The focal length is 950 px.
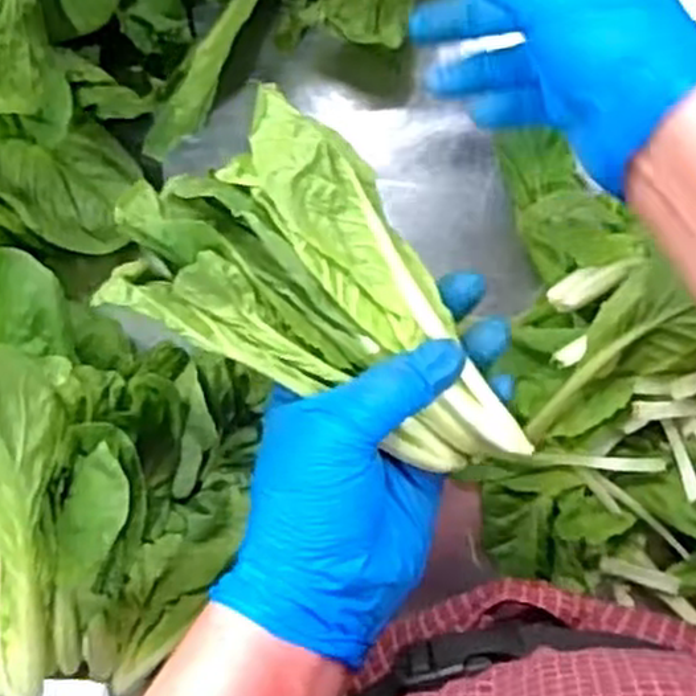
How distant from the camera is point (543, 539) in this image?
0.499 meters

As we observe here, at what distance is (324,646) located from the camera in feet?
1.190

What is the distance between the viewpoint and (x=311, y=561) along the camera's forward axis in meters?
0.360

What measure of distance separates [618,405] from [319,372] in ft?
0.579

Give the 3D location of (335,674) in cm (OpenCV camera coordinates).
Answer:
(-0.5, 12.0, 36.9)

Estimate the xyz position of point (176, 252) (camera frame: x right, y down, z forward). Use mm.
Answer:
(-65, -37, 356)

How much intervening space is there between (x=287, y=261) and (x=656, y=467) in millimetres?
222

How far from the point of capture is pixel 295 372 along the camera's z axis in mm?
378

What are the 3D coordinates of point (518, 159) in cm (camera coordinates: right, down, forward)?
(9.1, -10.3, 51.2)

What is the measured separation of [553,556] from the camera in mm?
501

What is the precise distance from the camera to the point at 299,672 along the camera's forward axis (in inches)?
14.06

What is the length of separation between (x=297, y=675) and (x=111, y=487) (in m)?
0.115

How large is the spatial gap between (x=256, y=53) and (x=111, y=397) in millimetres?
213

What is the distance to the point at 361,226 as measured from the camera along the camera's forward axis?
0.378 meters

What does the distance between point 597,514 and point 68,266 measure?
301mm

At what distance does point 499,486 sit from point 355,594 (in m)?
0.169

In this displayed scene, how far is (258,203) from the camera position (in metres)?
0.363

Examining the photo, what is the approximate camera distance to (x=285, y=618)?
35.7 cm
